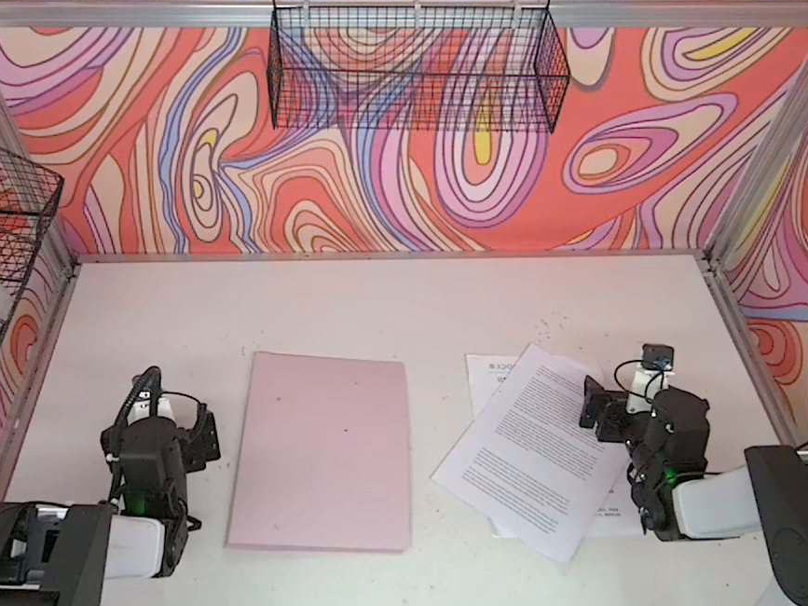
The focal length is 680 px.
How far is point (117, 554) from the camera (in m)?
0.59
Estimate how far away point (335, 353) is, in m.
1.09
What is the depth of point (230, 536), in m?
0.89
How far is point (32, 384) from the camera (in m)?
1.11
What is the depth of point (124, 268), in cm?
127.0
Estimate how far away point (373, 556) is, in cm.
89.1
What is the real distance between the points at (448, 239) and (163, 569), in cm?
78.5
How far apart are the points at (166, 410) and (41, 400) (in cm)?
31.8
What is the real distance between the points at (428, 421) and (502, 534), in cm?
19.3
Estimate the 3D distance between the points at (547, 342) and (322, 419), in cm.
39.5
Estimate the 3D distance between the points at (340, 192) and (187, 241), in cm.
30.1
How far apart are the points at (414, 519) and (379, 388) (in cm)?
21.5
